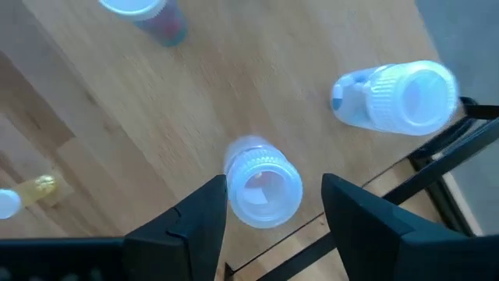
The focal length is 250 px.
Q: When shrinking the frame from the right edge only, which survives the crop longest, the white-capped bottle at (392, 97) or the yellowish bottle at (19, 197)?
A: the yellowish bottle
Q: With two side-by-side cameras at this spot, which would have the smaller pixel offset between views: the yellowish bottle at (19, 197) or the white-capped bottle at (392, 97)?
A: the yellowish bottle
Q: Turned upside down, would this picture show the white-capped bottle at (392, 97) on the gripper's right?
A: no
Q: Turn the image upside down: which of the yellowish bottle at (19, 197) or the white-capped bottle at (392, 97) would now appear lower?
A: the white-capped bottle
